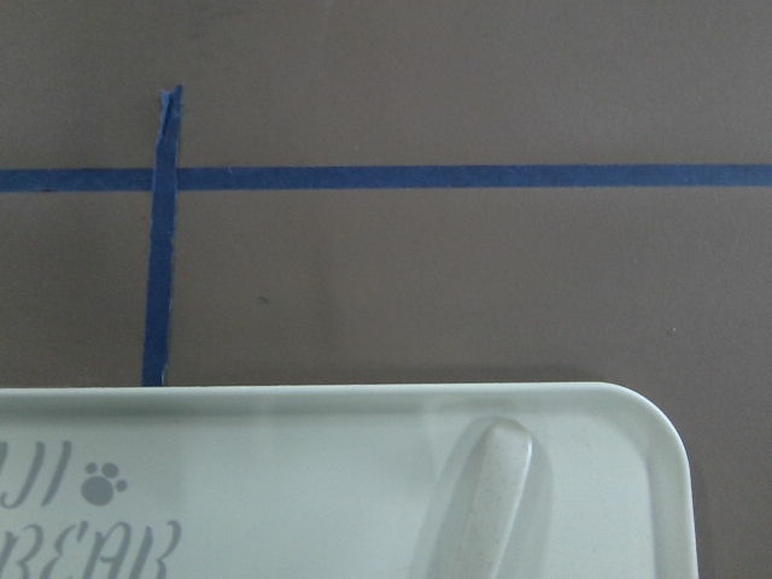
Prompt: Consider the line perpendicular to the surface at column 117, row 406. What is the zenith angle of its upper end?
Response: 25°.

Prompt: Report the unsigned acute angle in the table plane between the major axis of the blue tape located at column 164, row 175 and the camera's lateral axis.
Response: 89°.

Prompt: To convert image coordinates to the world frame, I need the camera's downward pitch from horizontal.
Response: 80°.

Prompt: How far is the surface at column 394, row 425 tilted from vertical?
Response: 89°.

